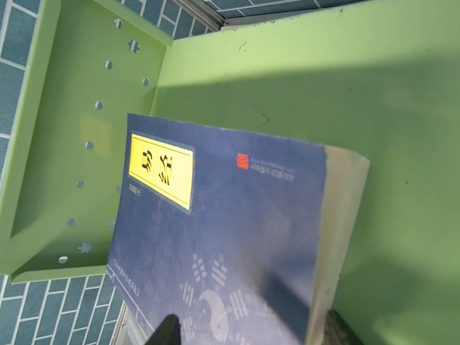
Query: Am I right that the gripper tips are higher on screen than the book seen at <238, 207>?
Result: No.
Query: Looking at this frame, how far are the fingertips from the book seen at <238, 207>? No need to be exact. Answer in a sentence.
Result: The gap from the gripper tips to the book seen at <238, 207> is around 4 cm.
